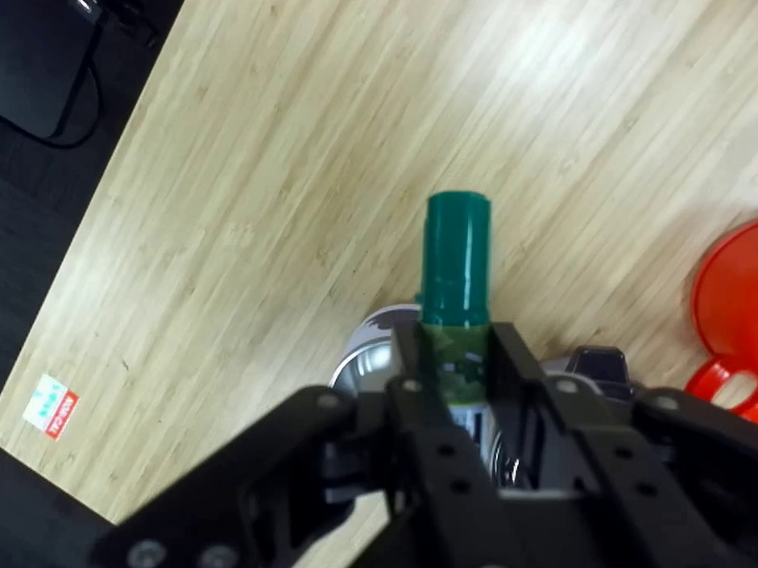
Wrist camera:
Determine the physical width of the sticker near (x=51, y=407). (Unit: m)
0.037 metres

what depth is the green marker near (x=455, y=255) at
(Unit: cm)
15.7 centimetres

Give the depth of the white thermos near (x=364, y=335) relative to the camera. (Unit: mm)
357 millimetres

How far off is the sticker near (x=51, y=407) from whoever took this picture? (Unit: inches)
19.8 inches

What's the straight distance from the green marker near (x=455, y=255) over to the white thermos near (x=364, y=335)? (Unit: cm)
20.4 centimetres

